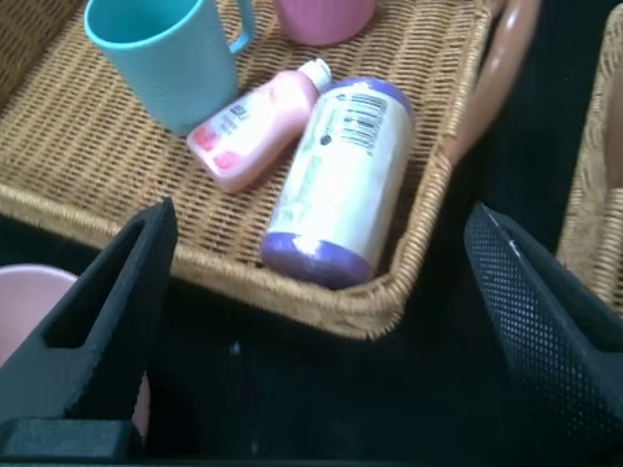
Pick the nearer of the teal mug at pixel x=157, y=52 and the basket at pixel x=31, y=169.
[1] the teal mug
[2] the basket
[1]
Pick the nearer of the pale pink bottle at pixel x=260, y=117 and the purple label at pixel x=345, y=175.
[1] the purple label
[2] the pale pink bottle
[1]
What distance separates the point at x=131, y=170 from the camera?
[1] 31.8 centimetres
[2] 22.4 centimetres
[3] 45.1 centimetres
[1]
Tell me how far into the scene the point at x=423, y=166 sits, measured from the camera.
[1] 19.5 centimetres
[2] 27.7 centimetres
[2]
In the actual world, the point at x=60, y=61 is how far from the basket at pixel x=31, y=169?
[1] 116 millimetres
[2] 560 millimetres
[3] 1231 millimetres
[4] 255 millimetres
[1]
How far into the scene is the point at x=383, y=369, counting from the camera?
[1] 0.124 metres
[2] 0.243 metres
[2]
